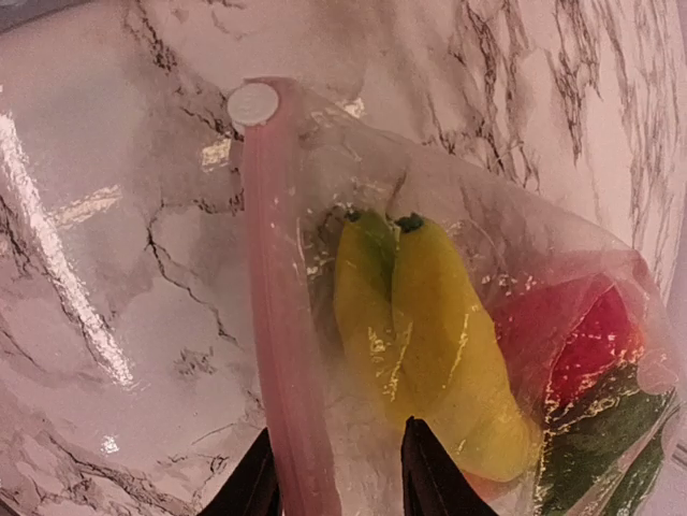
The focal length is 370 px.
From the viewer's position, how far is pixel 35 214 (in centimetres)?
9.3

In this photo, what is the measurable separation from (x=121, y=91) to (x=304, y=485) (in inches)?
4.78

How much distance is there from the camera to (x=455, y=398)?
11.2 cm

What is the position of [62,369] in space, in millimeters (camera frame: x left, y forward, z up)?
(103, 110, -43)

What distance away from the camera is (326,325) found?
146 mm

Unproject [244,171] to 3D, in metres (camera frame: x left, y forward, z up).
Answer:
(0.030, 0.118, 0.028)

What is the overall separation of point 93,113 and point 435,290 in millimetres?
118

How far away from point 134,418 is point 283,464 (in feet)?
0.290

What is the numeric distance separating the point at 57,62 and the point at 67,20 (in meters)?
0.014

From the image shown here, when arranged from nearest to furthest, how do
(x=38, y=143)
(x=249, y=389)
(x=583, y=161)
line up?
(x=38, y=143), (x=249, y=389), (x=583, y=161)

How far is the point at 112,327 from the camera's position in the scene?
0.115 metres

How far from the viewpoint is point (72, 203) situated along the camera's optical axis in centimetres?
9.8

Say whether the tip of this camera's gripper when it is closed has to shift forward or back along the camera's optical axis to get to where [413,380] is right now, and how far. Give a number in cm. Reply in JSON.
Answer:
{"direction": "forward", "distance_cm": 2.4}

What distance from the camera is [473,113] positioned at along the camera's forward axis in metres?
0.151

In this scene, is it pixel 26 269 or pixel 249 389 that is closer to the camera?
pixel 26 269

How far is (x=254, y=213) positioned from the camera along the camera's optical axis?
12.1 cm

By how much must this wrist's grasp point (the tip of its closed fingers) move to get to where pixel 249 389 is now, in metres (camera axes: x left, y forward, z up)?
(0.037, 0.052, -0.004)

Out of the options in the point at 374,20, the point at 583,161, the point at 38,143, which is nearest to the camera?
the point at 38,143

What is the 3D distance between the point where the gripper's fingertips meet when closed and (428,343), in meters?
0.041

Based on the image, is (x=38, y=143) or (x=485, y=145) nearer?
(x=38, y=143)

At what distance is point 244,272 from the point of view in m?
0.130

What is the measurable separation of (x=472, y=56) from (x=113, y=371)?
199 millimetres

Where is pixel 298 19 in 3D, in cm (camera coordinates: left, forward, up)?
(1.2, 10.9, 8.1)

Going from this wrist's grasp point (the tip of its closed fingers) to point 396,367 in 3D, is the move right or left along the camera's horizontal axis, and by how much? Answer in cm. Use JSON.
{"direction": "right", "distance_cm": 2.0}

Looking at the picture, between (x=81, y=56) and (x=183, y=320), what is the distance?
0.098 meters

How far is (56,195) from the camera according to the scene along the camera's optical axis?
94 mm

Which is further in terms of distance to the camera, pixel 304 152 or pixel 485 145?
pixel 485 145
